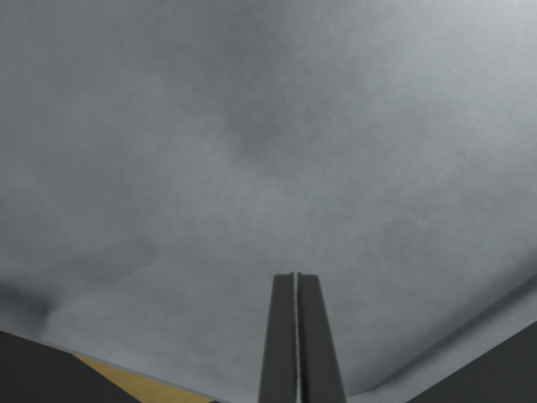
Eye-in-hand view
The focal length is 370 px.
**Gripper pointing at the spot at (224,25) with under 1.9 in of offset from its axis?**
no

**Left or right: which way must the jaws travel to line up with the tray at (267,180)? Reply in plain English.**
Easy: left.

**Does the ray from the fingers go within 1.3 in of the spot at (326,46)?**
no

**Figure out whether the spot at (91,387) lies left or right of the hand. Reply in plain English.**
Left, judging by the image.

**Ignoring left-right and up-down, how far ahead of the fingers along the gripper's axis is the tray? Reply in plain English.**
Roughly 2.1 in ahead of the tips.

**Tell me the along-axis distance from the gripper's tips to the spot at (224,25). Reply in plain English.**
2.1 in.

